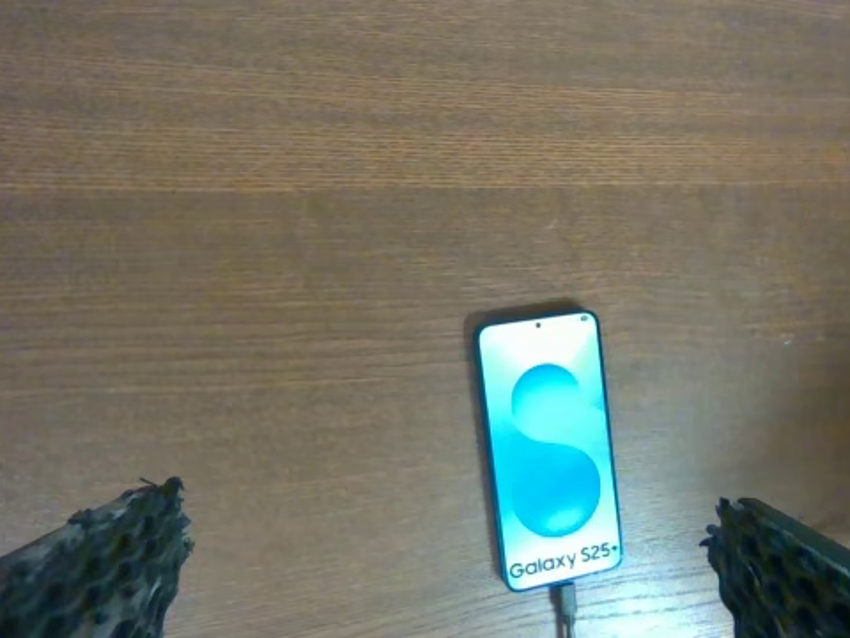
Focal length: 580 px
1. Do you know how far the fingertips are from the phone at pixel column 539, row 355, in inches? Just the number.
9.4
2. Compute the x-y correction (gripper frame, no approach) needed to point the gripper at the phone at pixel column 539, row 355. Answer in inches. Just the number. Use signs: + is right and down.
(1.8, 3.6)
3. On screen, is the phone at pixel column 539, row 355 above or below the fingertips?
above
